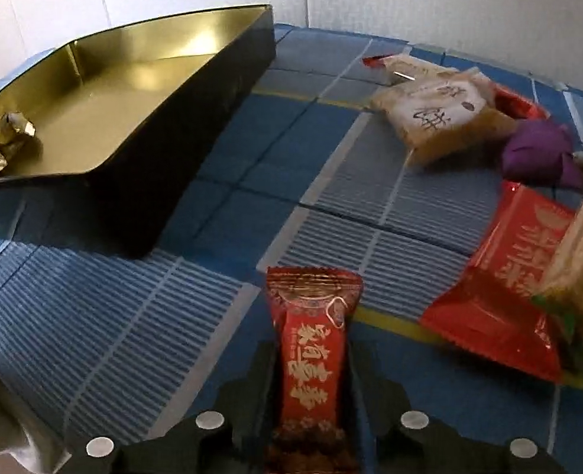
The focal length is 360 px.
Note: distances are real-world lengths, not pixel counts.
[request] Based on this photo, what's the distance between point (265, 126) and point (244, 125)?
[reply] 0.015 m
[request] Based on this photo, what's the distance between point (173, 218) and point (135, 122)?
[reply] 0.130 m
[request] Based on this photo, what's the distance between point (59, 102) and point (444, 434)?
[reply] 0.459 m
